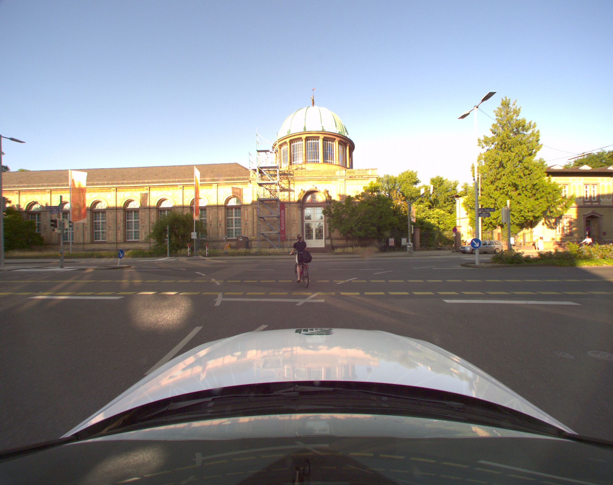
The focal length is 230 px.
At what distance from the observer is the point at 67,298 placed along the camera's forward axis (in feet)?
21.9

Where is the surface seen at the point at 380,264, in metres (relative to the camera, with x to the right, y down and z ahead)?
(4.36, 1.43, 14.28)

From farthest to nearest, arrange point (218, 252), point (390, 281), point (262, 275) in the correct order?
point (218, 252)
point (262, 275)
point (390, 281)

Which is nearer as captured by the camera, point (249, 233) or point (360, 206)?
point (360, 206)

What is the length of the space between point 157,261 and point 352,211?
20597mm

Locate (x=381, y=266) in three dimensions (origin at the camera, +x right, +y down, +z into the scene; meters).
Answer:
(4.17, 1.44, 13.51)

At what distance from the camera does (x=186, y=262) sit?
1983 centimetres

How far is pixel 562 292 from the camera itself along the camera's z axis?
6.41m

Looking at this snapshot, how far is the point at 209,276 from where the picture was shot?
1057cm

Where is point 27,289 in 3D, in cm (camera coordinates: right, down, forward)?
(-1022, 170, 827)

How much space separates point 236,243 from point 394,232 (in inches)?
857

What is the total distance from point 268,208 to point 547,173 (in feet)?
113

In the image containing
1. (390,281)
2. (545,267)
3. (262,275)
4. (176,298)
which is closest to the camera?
(176,298)

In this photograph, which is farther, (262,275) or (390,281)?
(262,275)

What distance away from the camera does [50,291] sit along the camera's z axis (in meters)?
7.82

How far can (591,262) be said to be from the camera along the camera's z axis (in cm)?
1191

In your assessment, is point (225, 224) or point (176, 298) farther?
point (225, 224)

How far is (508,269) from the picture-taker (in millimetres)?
11222

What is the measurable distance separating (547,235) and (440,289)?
36.5 meters

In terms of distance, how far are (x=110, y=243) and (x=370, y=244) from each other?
35712 millimetres

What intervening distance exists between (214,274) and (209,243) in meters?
21.8

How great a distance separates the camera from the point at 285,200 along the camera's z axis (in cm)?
2981

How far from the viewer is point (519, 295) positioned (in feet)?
20.0
